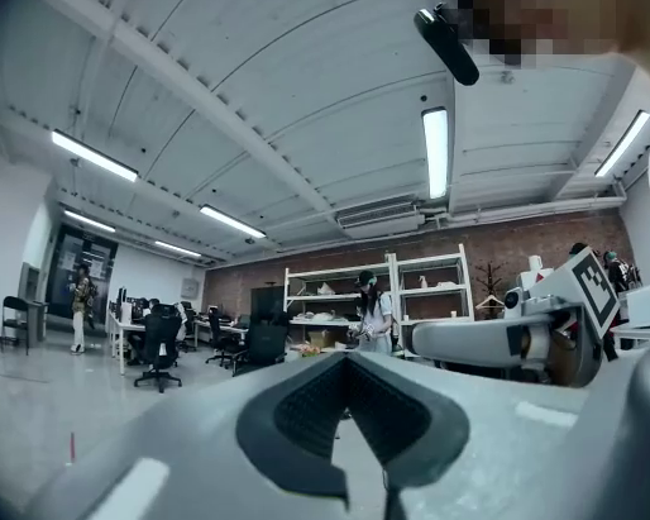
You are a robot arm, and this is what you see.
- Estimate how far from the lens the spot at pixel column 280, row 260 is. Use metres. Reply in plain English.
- 4.92 meters.
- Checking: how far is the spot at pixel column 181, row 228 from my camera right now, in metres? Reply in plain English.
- Approximately 4.15 meters.
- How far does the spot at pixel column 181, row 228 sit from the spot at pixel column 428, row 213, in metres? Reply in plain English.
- My estimate is 5.38 meters.
